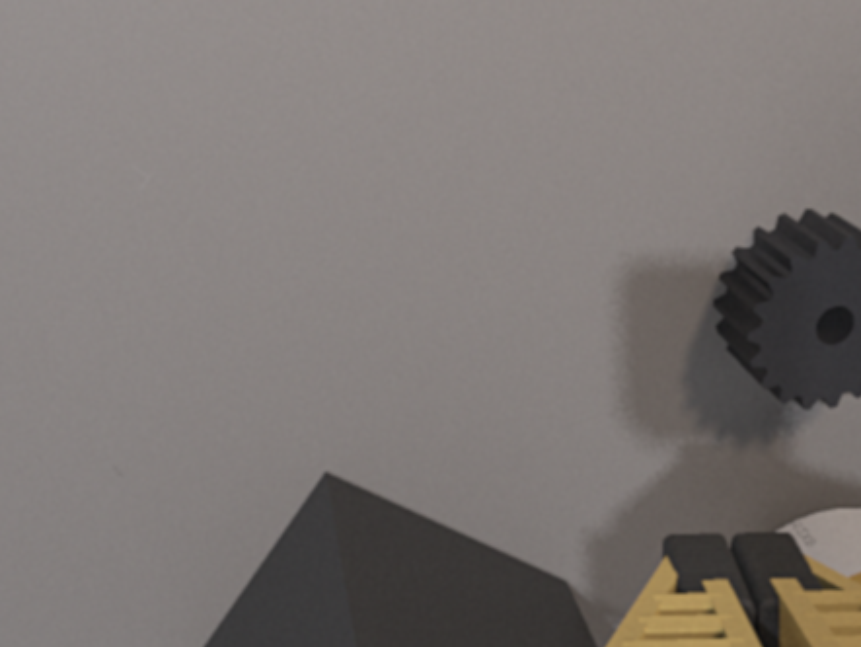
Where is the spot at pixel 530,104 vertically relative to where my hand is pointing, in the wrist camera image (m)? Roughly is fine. 0.06 up
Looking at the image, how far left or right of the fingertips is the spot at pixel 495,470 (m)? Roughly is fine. 0.03 left
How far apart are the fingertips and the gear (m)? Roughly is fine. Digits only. 0.13
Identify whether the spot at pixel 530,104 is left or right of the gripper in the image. left
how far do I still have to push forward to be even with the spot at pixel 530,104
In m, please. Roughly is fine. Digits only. 0.12
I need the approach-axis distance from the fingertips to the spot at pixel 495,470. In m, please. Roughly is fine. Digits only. 0.14
